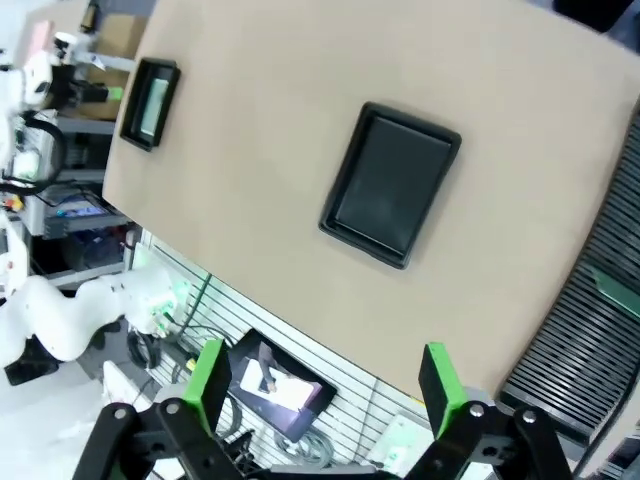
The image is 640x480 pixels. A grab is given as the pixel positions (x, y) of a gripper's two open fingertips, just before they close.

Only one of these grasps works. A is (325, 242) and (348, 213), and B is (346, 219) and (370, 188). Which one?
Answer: A

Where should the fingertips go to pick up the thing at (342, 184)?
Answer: [[419, 197], [440, 207]]

